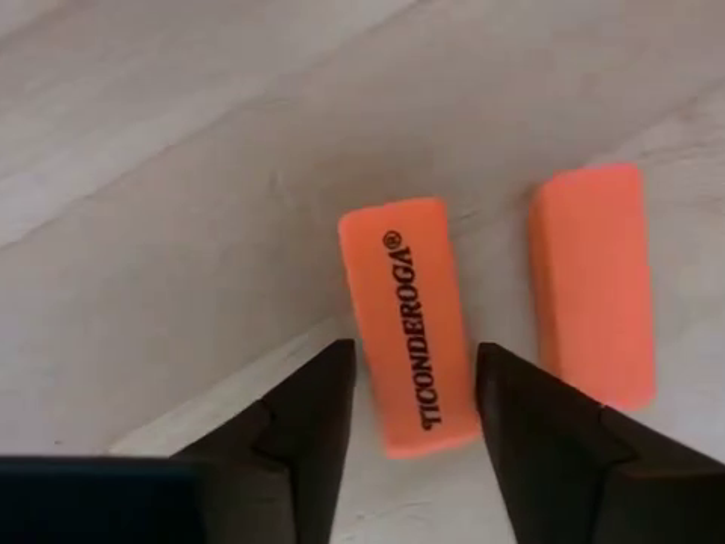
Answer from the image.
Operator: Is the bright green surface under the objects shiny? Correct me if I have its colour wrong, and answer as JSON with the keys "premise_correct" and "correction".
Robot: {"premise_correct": false, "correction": "The surface is not bright green; it is a pale greyish beige."}
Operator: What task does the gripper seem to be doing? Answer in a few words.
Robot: Picking up an eraser
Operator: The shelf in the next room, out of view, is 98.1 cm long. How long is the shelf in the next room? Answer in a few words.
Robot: 98.1 cm
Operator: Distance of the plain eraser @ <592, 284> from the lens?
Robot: 4.0 inches
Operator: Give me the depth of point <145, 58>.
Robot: 3.8 inches
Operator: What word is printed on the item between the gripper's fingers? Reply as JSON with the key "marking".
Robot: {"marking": "TICONDEROGA"}
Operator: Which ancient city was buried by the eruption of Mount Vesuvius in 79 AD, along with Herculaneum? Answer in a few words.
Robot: Pompeii
